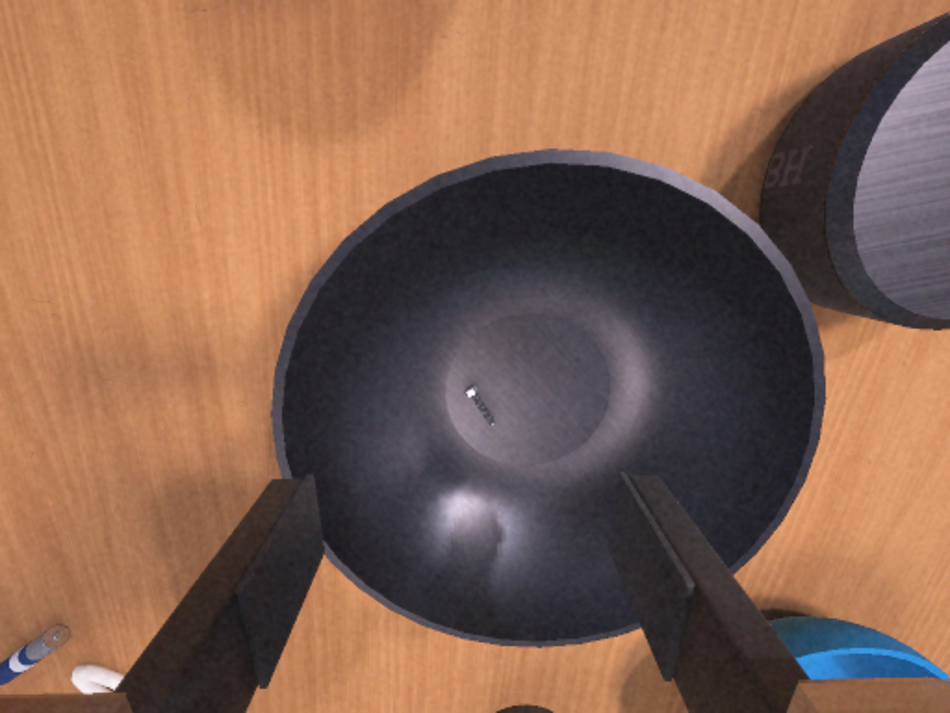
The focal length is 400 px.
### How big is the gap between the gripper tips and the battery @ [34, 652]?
25.2 centimetres.

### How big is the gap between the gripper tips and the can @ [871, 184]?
13.4 centimetres.

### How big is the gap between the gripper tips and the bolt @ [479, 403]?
5.9 centimetres.

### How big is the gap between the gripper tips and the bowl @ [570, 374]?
7.4 centimetres.

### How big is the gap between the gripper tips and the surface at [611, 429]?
8.4 centimetres.

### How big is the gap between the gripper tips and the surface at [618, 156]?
9.2 centimetres.

